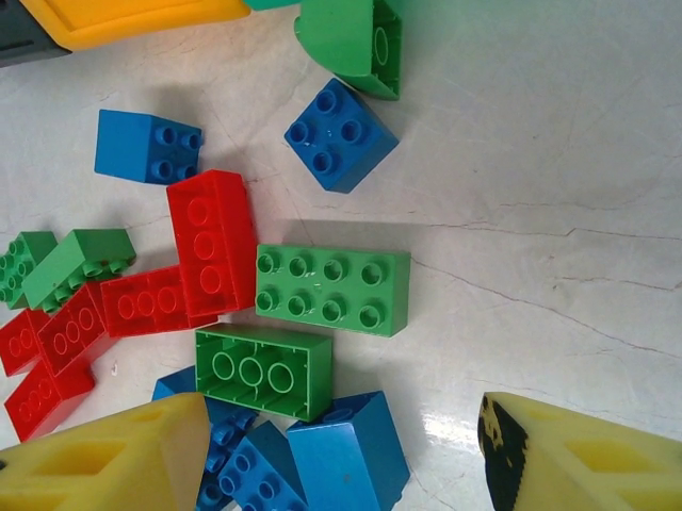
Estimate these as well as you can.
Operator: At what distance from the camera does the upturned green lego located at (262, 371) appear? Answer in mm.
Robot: 181mm.
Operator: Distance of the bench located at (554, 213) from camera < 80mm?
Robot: No.
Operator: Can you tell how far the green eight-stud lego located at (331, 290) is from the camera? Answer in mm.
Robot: 167mm.
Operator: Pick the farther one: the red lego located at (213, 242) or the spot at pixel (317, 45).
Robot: The red lego located at (213, 242).
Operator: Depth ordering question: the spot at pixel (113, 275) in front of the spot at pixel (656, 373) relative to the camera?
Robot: No.
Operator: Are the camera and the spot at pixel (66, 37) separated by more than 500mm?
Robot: No.
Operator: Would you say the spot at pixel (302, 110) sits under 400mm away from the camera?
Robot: Yes.
